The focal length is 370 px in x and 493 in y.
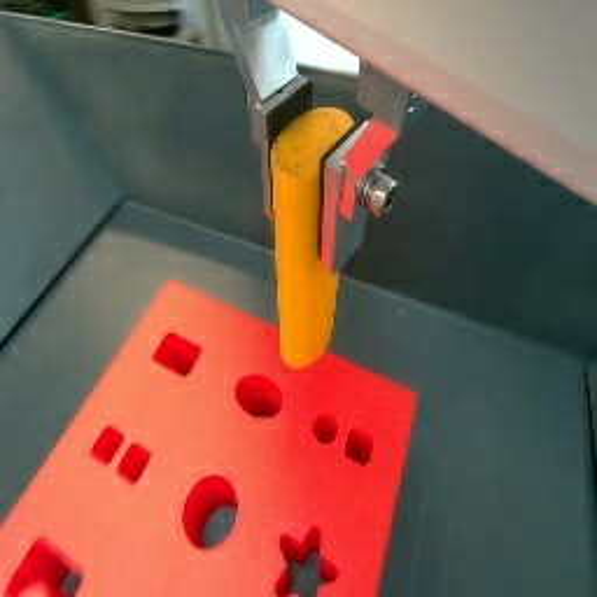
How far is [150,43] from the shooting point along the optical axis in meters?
0.374

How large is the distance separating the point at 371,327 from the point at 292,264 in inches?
9.16

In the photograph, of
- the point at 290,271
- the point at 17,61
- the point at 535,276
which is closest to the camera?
the point at 290,271

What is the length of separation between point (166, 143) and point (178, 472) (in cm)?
28.8

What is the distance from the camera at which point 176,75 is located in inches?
14.99

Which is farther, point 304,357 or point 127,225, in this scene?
point 127,225

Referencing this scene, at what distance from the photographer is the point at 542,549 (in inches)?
10.33

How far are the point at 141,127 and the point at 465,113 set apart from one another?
1.409 feet

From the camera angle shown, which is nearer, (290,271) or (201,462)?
(290,271)

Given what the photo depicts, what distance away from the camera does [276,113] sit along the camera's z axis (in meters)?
0.126

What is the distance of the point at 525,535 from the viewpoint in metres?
0.267

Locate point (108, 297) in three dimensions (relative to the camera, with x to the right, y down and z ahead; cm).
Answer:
(-20.0, -0.1, 39.5)

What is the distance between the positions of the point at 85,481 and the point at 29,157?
12.04 inches

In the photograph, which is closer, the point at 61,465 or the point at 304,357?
the point at 304,357

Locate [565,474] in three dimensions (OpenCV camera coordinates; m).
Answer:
(0.219, 0.106, 0.288)

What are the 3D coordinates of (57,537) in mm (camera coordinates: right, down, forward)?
(-150, 115, 230)

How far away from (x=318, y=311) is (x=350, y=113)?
0.652ft

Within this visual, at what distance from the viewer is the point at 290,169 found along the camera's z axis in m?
0.121

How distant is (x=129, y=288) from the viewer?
40.1cm

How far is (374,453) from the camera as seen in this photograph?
0.251 metres

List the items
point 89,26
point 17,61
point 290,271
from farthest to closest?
point 17,61 → point 89,26 → point 290,271

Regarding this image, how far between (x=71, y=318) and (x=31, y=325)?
4.1 cm

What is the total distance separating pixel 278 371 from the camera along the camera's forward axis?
286mm
